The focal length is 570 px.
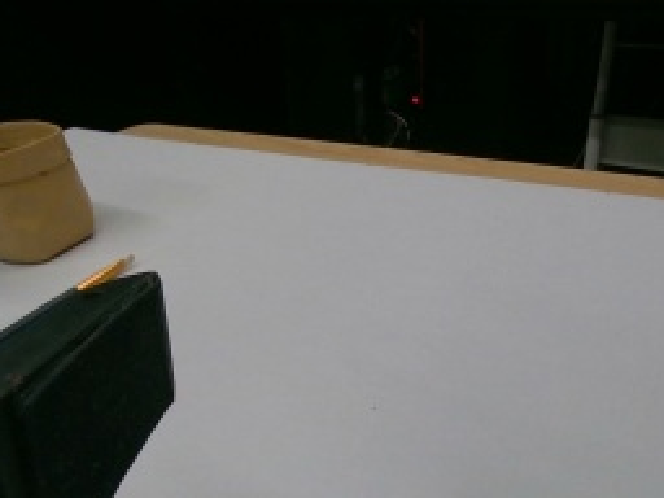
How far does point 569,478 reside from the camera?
192 mm

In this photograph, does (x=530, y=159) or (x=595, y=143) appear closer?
(x=595, y=143)

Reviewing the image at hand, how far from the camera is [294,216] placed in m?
0.419

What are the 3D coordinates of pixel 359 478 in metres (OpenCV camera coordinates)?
(0.010, 0.085, 0.205)

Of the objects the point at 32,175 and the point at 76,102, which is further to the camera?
the point at 76,102

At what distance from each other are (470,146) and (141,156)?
1394 millimetres

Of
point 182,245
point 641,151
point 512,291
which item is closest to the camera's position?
point 512,291

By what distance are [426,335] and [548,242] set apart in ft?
0.399

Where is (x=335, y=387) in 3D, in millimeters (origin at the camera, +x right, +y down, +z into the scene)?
(2, 62, 250)

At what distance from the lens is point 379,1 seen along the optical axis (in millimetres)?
1174

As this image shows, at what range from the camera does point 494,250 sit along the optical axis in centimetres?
34.2

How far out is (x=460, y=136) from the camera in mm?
1845

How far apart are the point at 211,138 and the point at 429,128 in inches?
58.17

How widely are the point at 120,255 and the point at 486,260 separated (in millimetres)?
242

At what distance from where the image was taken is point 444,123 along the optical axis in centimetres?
192.4

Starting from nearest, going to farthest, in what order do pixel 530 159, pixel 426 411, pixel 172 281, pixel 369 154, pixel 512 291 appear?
pixel 426 411, pixel 512 291, pixel 172 281, pixel 369 154, pixel 530 159

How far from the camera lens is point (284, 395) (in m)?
0.250

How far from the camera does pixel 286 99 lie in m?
1.544

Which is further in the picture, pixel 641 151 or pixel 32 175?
pixel 641 151

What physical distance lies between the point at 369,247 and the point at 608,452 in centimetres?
19.8

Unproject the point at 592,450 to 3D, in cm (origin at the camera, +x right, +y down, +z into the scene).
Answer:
(9.9, 7.6, 20.1)

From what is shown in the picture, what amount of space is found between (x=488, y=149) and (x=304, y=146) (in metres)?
1.214

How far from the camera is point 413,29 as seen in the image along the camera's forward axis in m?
1.980
